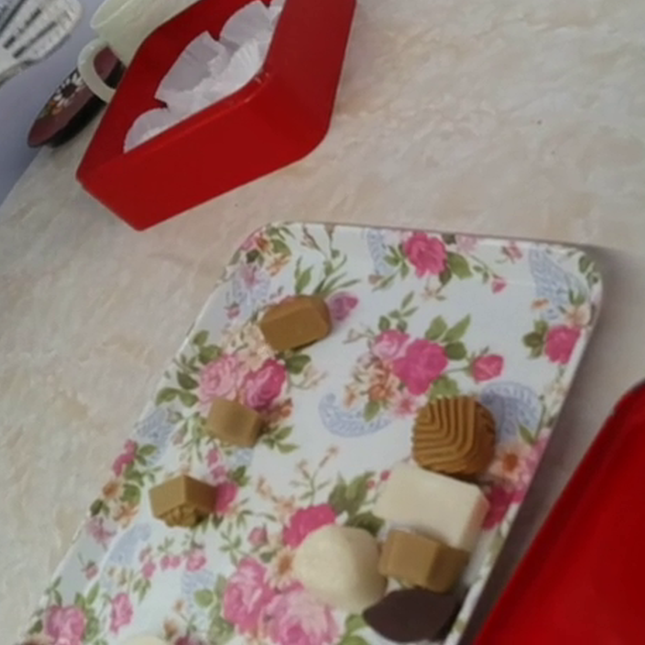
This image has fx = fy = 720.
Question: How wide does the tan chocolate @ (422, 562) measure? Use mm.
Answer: 15 mm

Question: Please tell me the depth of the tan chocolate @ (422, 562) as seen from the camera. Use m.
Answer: 0.217 m

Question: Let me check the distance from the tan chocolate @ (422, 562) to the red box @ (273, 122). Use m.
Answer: 0.281 m

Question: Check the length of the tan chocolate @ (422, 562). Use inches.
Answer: 1.0 in

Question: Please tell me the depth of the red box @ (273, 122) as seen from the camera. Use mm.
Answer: 413 mm

